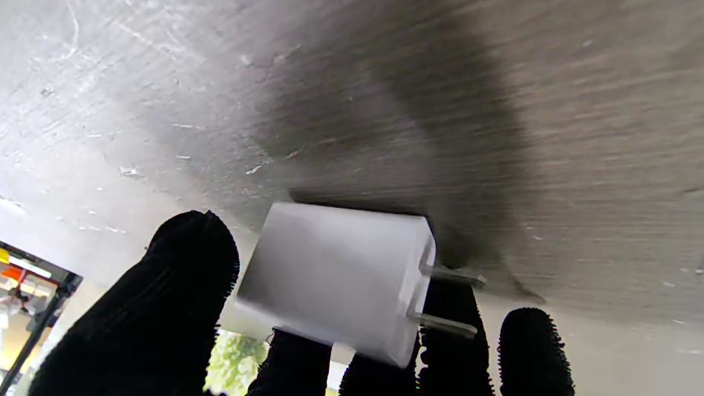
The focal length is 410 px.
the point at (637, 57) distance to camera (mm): 52
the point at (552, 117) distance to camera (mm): 64
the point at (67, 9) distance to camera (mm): 79
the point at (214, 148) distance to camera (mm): 113
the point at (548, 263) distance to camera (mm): 108
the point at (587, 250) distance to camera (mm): 96
